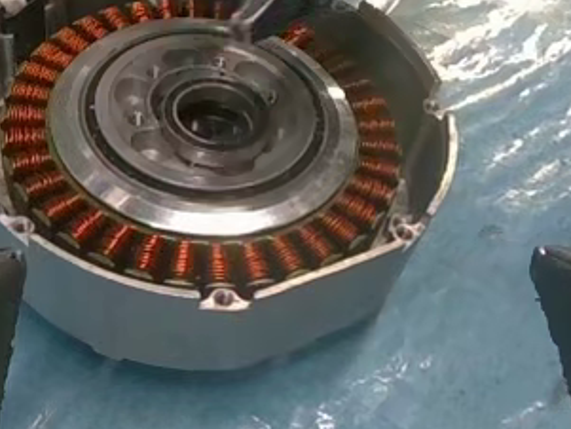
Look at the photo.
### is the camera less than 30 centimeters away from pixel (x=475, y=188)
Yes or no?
Yes

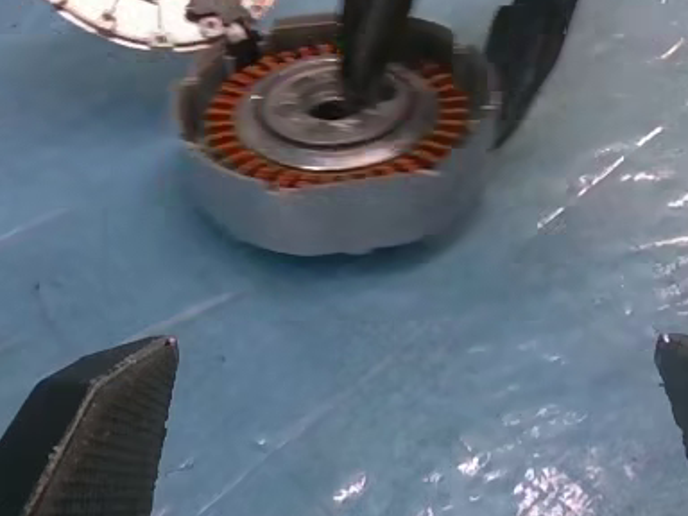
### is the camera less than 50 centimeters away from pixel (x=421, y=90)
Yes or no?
Yes

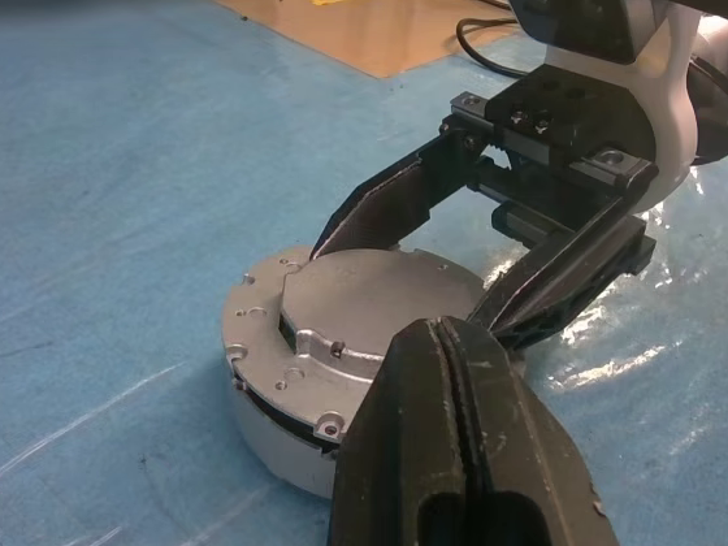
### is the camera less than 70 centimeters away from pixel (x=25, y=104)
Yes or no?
Yes

